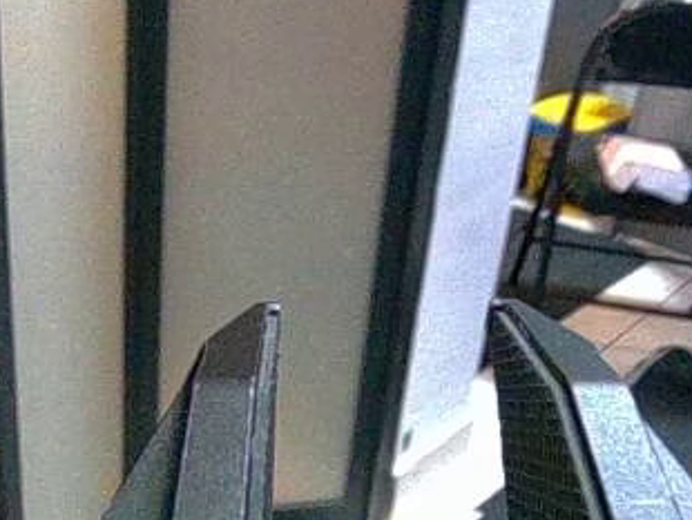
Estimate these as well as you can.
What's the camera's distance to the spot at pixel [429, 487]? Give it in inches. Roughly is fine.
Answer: 56 in
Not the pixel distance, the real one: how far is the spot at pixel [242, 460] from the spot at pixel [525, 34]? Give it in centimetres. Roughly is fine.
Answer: 115 cm
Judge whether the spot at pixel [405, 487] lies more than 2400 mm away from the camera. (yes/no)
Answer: no
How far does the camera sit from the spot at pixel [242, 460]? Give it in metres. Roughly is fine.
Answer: 0.08 m
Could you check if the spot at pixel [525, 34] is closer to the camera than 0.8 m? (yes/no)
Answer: no
